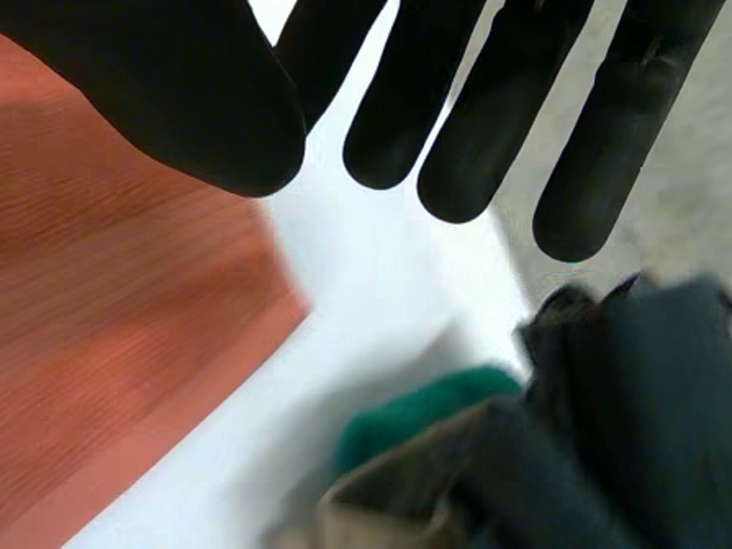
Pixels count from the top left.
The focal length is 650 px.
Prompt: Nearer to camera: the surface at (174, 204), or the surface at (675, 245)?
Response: surface at (174, 204)

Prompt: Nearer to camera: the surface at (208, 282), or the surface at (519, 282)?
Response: surface at (208, 282)

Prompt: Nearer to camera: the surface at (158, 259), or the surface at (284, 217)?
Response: surface at (158, 259)

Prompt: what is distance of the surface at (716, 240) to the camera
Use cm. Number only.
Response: 53.2

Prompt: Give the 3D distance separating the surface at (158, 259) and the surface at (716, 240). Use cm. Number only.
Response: 47.3

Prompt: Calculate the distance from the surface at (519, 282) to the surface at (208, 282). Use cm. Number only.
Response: 41.3

